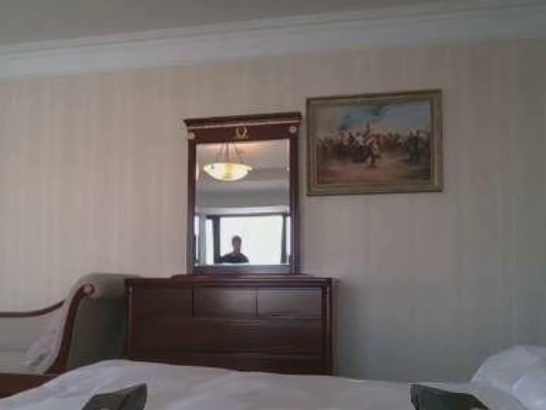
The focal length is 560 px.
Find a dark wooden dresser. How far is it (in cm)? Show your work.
Location: (268, 323)
Opposite edges: (127, 321), (332, 325)
Apparent span = √((332 - 127)² + (325 - 321)²) = 205 px
Real span ≈ 113.3 cm
Depth = focal length × real span / apparent span = 560 × 113.3 / 205 = 309.5 cm
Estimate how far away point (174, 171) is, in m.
3.582
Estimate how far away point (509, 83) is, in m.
3.178
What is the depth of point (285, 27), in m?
3.456
